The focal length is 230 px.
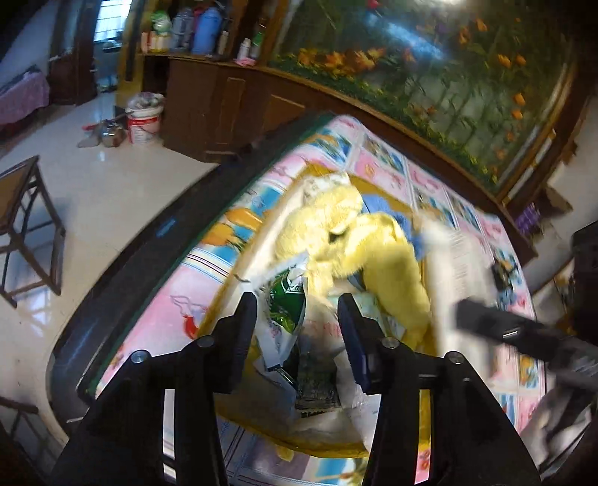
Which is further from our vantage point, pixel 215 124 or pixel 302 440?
pixel 215 124

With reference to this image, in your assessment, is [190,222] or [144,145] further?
[144,145]

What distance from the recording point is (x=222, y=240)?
20.9 centimetres

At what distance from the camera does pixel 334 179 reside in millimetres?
265

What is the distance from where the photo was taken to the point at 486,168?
1074 millimetres

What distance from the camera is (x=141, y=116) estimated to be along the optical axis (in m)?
1.163

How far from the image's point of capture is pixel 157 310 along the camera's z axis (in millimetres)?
148

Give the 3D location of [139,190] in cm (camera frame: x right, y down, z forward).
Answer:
(-94.0, -32.4, 112.8)

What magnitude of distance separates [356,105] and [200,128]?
38.57 inches

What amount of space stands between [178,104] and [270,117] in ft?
2.118

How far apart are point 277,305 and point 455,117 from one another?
152.9 centimetres

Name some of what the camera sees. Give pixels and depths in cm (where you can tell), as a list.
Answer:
- yellow plush cloth (358,239): 19.9 cm
- yellow box (321,451)
- bucket (144,123): 122.0 cm
- wooden stool (26,224)

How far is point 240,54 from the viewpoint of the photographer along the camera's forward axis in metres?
1.017

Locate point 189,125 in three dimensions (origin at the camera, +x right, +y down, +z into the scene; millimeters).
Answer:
(-718, -799, 1277)

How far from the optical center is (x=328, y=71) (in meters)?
1.035

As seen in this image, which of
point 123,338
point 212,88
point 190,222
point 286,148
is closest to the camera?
point 123,338

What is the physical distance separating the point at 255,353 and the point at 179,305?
0.242 feet

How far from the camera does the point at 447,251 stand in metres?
0.102
